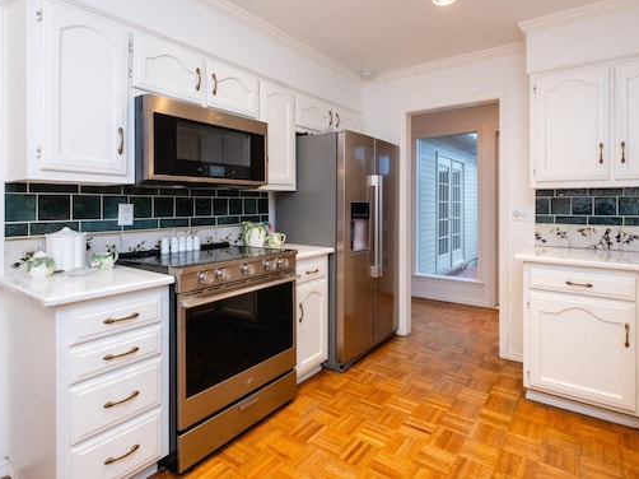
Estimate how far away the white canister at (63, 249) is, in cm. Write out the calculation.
Opposite edges: (65, 227), (65, 271)
Actual size ≈ 20.8 cm
Size in the image = 271 - 227 = 44 px
Focal length ≈ 380 px
Depth = focal length * actual size / size in the image = 380 * 20.8 / 44 = 179.6 cm
